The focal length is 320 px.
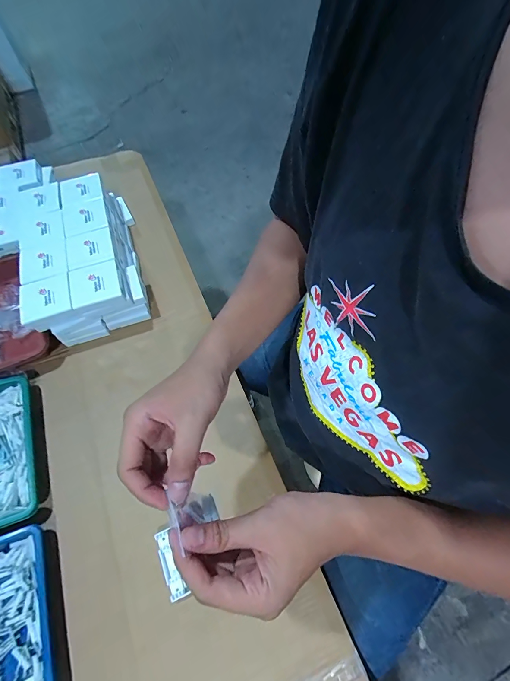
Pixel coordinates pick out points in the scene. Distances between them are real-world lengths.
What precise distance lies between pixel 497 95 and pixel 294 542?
1.026 feet

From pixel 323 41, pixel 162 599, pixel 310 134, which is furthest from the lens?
pixel 162 599

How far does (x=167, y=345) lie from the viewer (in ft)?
2.050

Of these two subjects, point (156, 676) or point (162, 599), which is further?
point (162, 599)

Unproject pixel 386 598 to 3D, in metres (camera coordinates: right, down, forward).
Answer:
(0.182, 0.356, 0.444)

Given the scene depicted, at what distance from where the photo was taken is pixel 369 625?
43.1 cm

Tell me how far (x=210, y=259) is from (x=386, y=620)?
1438 mm

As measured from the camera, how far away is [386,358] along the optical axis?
25.6 cm

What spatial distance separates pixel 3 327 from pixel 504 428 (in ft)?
2.485

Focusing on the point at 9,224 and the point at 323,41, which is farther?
the point at 9,224

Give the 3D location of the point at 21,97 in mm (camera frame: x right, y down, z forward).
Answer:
(-1169, -1219, 1606)

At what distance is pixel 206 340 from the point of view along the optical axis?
330 millimetres

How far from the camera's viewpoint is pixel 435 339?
20.6cm

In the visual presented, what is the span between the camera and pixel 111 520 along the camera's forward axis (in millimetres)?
513

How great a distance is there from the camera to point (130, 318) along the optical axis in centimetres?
62.2

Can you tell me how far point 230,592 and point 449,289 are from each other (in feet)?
0.829

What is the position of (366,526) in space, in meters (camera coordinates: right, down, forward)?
(0.093, 0.154, 0.266)

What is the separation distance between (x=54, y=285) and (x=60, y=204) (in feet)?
0.617

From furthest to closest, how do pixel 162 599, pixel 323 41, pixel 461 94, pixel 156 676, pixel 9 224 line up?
pixel 9 224
pixel 162 599
pixel 156 676
pixel 323 41
pixel 461 94

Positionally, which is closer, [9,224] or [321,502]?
[321,502]

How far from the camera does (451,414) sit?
0.214 meters

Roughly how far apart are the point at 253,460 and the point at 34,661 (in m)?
0.365

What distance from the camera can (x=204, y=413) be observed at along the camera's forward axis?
26.9cm
